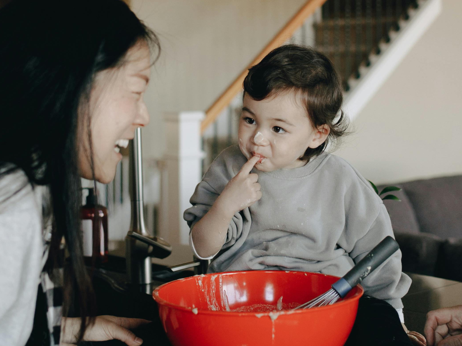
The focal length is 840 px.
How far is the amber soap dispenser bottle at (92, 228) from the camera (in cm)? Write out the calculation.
Opposite edges: (94, 182), (100, 265)
Physical span ≈ 17.9 cm
Span in pixels = √((100 − 94)² + (265 − 182)²) = 83 px
Depth = focal length × physical span ÷ span in pixels = 840 × 17.9 ÷ 83 = 181.2 cm
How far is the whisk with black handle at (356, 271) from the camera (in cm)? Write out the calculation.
Opposite edges: (310, 308), (396, 240)
Physical span ≈ 15.4 cm
Span in pixels = √((396 − 310)² + (308 − 240)²) = 110 px
Depth = focal length × physical span ÷ span in pixels = 840 × 15.4 ÷ 110 = 117.6 cm
